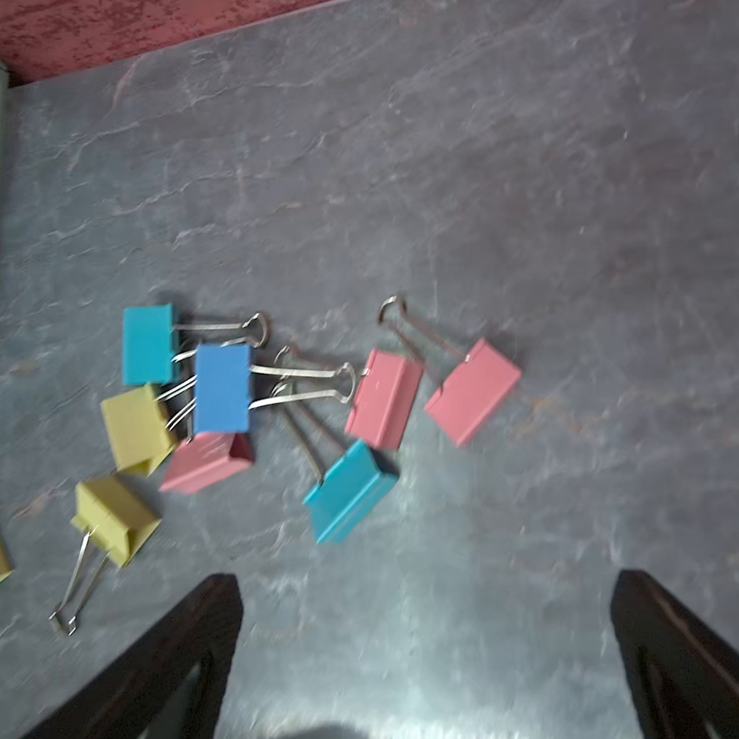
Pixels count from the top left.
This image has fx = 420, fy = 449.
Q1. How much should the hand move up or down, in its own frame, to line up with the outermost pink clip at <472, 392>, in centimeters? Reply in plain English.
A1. For the arm to point straight at the outermost pink clip at <472, 392>, its up/down shift in the gripper frame is 3.1 cm down.

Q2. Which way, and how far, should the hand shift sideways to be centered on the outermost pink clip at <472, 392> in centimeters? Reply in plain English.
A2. The side-to-side move that centers the gripper on the outermost pink clip at <472, 392> is 2.8 cm to the right.

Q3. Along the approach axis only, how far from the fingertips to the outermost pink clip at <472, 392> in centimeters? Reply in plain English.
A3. In the gripper's forward direction, the gap from the tips to the outermost pink clip at <472, 392> measures 14.2 cm.

